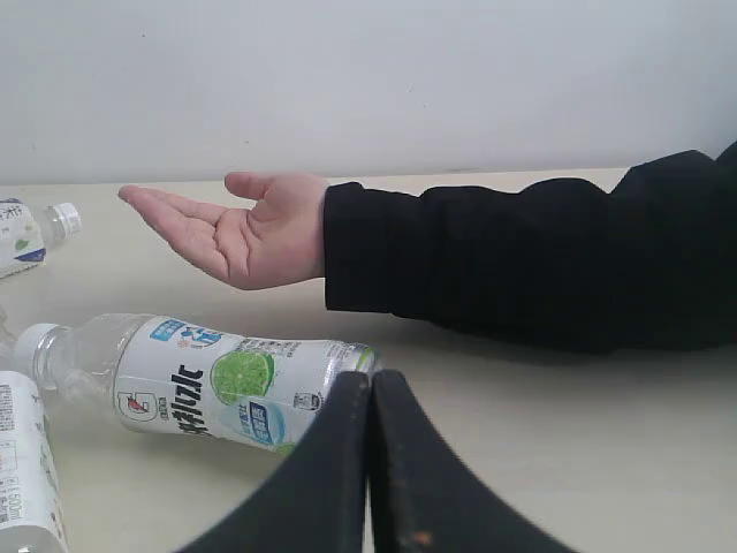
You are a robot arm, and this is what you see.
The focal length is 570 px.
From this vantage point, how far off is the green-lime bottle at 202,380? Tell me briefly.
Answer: Approximately 0.304 metres.
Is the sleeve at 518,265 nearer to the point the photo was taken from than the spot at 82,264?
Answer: Yes
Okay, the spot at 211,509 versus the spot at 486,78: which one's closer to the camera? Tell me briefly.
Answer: The spot at 211,509 is closer.
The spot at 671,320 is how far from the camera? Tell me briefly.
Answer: 0.349 metres from the camera.
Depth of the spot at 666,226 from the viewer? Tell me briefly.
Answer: It's roughly 0.334 metres from the lens.
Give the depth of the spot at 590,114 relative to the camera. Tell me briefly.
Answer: Maybe 0.681 metres.
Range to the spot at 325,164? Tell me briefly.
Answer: About 0.683 metres.
